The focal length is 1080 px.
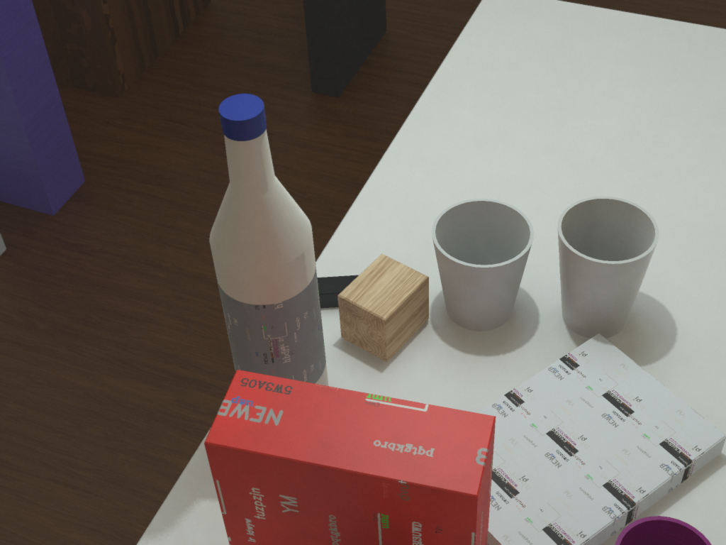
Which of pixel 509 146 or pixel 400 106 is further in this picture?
pixel 400 106

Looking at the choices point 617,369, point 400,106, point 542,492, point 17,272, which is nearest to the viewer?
point 542,492

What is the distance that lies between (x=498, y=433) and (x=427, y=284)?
155 millimetres

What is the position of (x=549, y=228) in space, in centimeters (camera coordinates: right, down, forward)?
(18.4, -4.3, 105.7)

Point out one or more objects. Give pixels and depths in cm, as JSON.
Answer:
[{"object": "block", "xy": [383, 306], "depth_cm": 91.6}]

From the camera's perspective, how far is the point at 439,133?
1174mm

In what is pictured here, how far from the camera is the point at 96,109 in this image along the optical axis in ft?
8.652

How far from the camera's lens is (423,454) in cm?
63.4

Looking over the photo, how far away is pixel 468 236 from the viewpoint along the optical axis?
972 mm

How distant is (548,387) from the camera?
889mm

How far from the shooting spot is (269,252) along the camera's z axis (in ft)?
2.509

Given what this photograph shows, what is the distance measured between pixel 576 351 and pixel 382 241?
236 millimetres

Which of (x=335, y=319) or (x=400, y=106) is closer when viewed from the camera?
(x=335, y=319)

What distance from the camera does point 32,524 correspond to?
5.920ft

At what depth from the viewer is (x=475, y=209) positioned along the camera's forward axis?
0.956m

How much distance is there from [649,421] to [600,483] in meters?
0.075

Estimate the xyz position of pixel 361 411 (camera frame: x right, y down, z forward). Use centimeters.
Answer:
(-0.1, 8.5, 65.9)

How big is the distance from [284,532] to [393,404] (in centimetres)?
11.8
